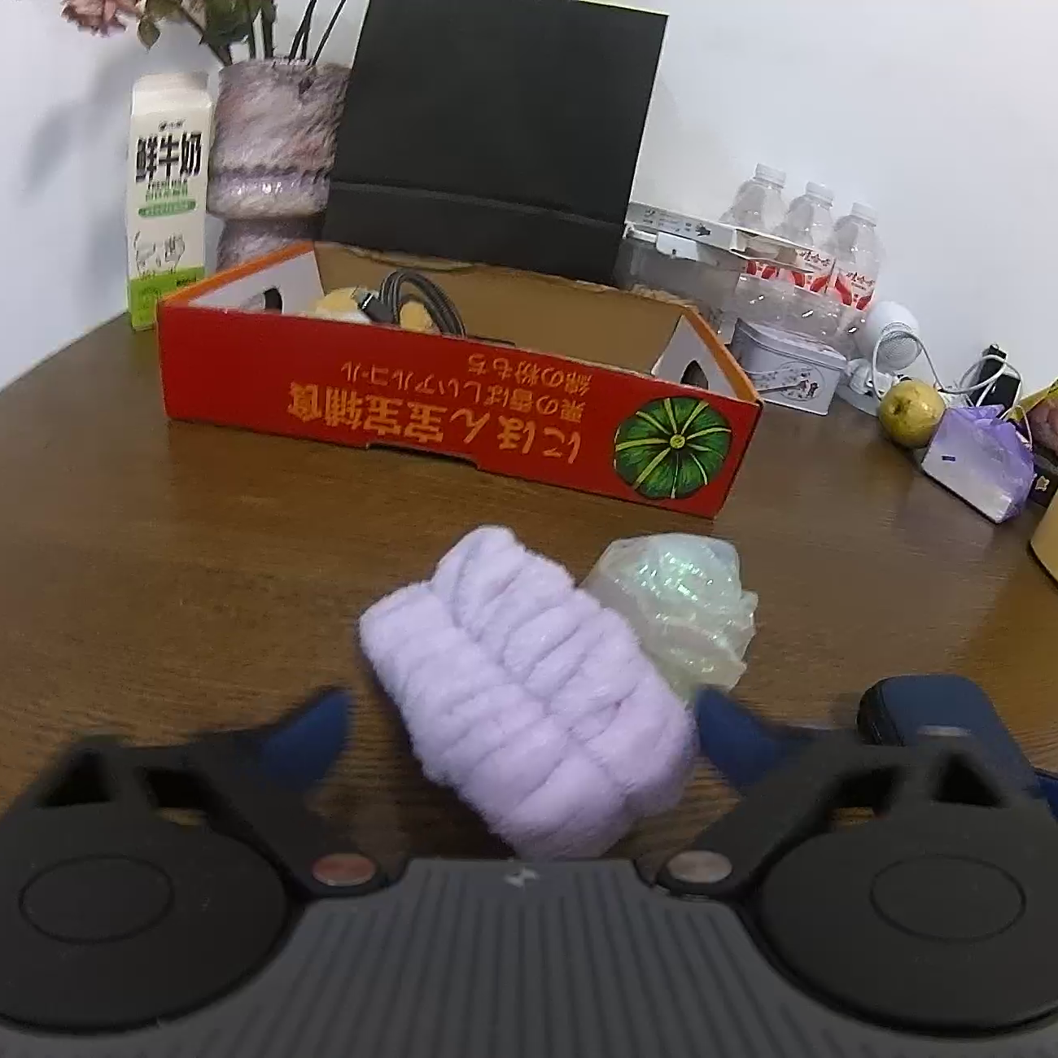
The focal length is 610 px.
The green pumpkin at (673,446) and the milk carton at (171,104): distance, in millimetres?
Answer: roughly 481 millimetres
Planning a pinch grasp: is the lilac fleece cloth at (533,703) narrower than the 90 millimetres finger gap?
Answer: yes
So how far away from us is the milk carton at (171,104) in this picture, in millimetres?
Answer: roughly 337 millimetres
